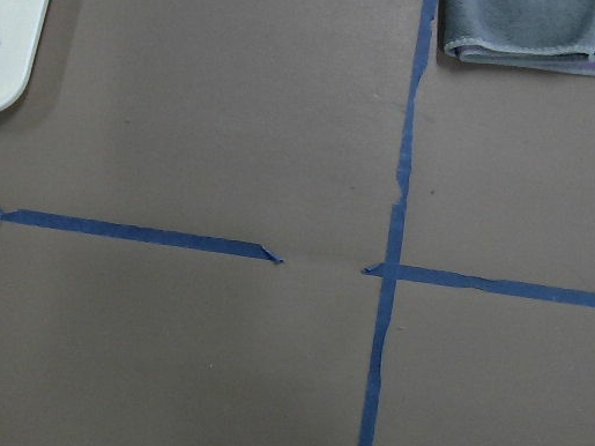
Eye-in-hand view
The camera depth at the spot at pixel (x=551, y=164) is 36.8 centimetres.
The real-world distance between the spot at pixel (x=491, y=359) and the spot at pixel (x=327, y=391) is approximately 11.2 centimetres.
The spot at pixel (x=491, y=359) sits 36.0 centimetres from the camera.
Looking through the camera, the spot at pixel (x=553, y=109) is about 37.0 centimetres away.
The Euclidean distance from the spot at pixel (x=123, y=430) to the spot at pixel (x=410, y=385) measures 19.4 centimetres.
From the lens, the spot at pixel (x=123, y=430) is about 35.8 centimetres away.
The camera's distance to the spot at pixel (x=522, y=177) comes out to 36.7 centimetres.
The camera sees the spot at pixel (x=410, y=385) at a depth of 35.9 centimetres.
